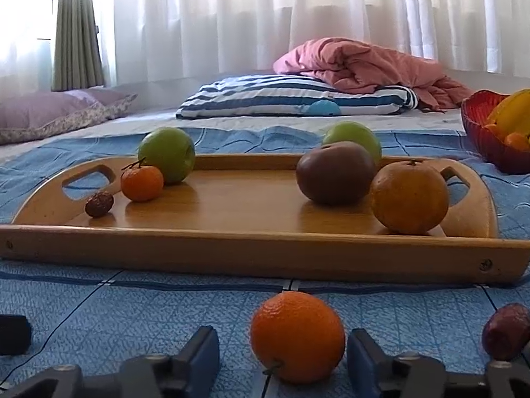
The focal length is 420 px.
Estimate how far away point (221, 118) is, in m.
1.197
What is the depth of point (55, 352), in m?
0.162
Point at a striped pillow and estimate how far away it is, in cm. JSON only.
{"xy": [236, 95], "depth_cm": 119.2}
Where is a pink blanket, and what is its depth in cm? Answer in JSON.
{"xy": [355, 67], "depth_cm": 112.6}
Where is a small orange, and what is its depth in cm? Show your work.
Location: (295, 330)
Endpoints: (255, 313), (339, 362)
Apparent size = √((339 − 255)² + (362 − 313)²) = 97 px
Physical size ≈ 3.5 cm
Distance = focal length × physical size ÷ apparent size = 420 × 3.5 ÷ 97 = 15.2 cm
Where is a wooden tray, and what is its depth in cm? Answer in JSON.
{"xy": [239, 218], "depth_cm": 31.8}
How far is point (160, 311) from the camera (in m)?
0.201
